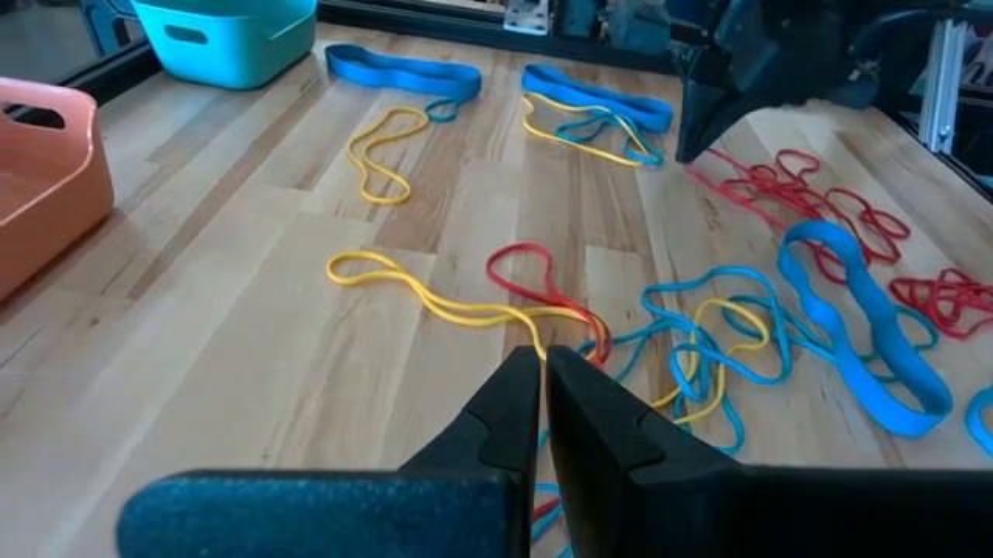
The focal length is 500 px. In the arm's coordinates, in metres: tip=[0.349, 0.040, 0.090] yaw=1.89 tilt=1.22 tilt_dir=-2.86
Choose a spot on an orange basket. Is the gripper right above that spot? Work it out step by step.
Orange basket: pixel (56, 191)
Where the gripper would land: below the image
Offset right in the image ≈ -0.216 m
Offset up in the image ≈ 0.137 m
Image right, in the arm's axes = (cos(yaw), sin(yaw)) = (cos(1.89), sin(1.89)) = (-0.314, 0.949)
Image up, in the arm's axes = (-sin(yaw), cos(yaw)) = (-0.949, -0.314)
Move = offset right × image right + offset up × image up = -0.216 × (-0.314, 0.949) + 0.137 × (-0.949, -0.314) = (-0.062, -0.248) m
Goal = tip + move = (0.349, 0.040) + (-0.062, -0.248) = (0.287, -0.208) m
Distance to move = √((-0.062)² + (-0.248)²) = 0.256 m
Lined up (within 0.02 m)? 0.256 ≥ 0.02, so no
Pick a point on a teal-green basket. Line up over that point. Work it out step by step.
Teal-green basket: pixel (225, 41)
Where the gripper would land: below the image
Offset right in the image ≈ -0.217 m
Offset up in the image ≈ 0.340 m
Image right, in the arm's axes = (cos(yaw), sin(yaw)) = (cos(1.89), sin(1.89)) = (-0.314, 0.949)
Image up, in the arm's axes = (-sin(yaw), cos(yaw)) = (-0.949, -0.314)
Move = offset right × image right + offset up × image up = -0.217 × (-0.314, 0.949) + 0.340 × (-0.949, -0.314) = (-0.255, -0.313) m
Goal = tip + move = (0.349, 0.040) + (-0.255, -0.313) = (0.094, -0.273) m
Distance to move = √((-0.255)² + (-0.313)²) = 0.404 m
Already lined up (within 0.02 m)? 0.404 ≥ 0.02, so no
